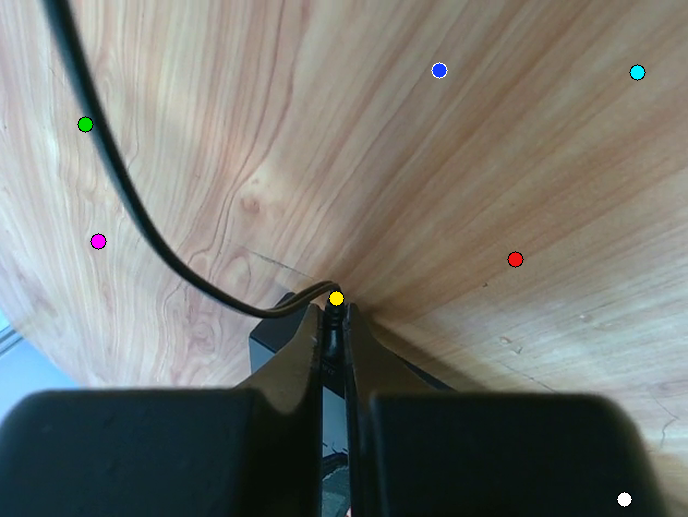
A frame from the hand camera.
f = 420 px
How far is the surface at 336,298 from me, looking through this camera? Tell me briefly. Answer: Looks like 14.5 centimeters.
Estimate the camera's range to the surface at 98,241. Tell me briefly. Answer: 25.0 centimeters, roughly.
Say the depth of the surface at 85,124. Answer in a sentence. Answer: It's roughly 17.2 centimeters from the lens.
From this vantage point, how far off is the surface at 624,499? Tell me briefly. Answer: 2.9 centimeters.
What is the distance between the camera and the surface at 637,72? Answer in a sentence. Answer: It's about 6.7 centimeters away.
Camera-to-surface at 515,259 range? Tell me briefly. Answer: 10.2 centimeters or so.
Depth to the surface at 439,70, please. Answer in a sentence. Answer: The depth is 8.4 centimeters.
